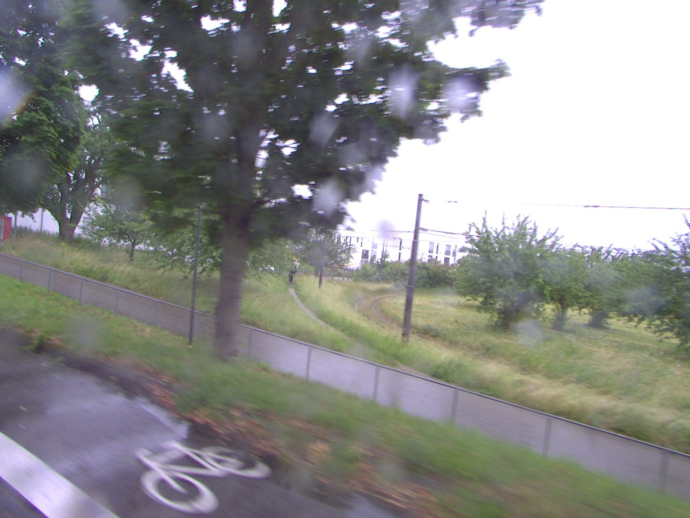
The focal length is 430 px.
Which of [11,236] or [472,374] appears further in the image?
[11,236]

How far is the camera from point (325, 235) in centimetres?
666

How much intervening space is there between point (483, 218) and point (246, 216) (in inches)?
881

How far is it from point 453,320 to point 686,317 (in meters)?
13.4

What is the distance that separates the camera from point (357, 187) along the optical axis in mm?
6771

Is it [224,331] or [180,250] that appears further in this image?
[180,250]

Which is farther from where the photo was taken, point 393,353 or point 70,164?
point 393,353

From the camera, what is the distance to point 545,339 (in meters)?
23.2

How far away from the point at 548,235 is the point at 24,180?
24473mm

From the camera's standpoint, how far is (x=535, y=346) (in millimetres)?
21854

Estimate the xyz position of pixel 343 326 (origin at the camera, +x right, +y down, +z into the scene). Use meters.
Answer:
(-0.06, 3.16, 20.76)

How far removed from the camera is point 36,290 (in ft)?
55.4

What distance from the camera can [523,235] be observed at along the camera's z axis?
26251 millimetres

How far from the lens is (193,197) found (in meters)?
5.19

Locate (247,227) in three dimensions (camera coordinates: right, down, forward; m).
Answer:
(-1.51, -0.47, 6.57)

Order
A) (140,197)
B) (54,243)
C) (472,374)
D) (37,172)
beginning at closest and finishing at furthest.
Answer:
(140,197), (37,172), (472,374), (54,243)

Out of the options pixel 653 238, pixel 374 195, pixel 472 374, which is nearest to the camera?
pixel 374 195

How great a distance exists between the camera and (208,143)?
15.9ft

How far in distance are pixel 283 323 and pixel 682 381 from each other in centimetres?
1632

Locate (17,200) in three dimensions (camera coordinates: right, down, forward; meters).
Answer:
(-9.01, -1.53, 11.53)

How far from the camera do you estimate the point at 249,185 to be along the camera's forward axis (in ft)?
19.8

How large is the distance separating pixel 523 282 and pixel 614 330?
74.2 ft

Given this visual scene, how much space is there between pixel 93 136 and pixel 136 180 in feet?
106
